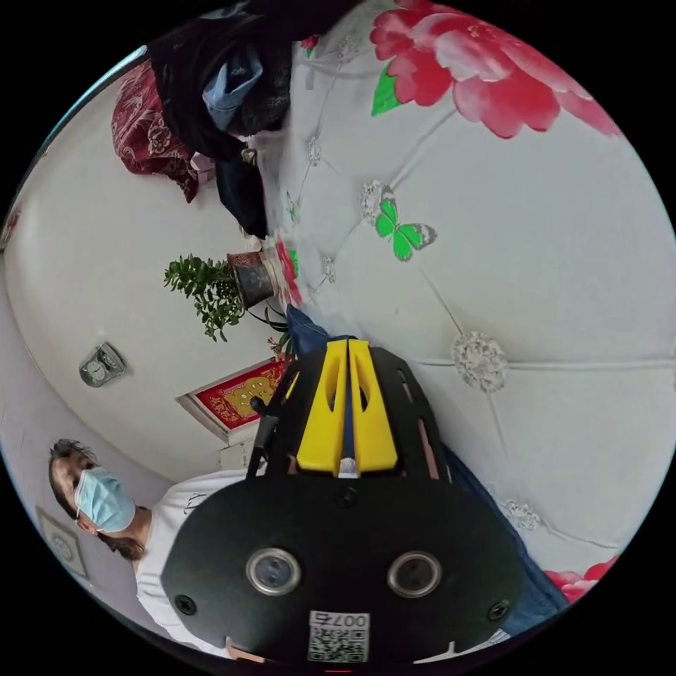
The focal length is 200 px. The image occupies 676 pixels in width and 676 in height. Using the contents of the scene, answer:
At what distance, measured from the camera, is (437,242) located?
0.348 ft

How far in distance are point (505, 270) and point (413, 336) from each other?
96mm

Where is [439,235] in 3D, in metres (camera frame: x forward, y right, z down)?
(0.103, 0.061, -0.068)

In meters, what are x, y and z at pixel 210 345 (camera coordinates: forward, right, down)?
(1.443, -1.070, -0.003)

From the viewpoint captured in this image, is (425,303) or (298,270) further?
(298,270)

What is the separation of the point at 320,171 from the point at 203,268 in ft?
2.734

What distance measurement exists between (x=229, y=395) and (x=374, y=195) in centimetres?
237.1

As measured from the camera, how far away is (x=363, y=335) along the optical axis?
25.5 centimetres

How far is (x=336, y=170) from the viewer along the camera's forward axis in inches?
6.33

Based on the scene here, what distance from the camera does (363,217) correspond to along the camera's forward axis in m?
0.161

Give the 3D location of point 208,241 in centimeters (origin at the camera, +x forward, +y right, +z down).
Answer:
(105.7, -89.2, -70.3)

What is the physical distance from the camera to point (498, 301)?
8.4 cm

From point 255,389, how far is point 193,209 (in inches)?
72.54

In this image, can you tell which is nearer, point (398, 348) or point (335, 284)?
point (398, 348)

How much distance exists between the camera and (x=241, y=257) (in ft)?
3.483

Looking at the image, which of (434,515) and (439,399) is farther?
(439,399)

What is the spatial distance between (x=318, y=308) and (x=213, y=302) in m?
0.822

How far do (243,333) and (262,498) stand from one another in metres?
1.668

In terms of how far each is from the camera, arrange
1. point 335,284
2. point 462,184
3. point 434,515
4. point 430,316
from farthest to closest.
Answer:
point 335,284
point 430,316
point 462,184
point 434,515

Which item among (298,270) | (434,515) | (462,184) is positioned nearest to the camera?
(434,515)

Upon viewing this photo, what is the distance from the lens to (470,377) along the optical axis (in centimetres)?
11.9

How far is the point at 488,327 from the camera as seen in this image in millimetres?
96

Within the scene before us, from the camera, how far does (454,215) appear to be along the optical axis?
0.086 metres
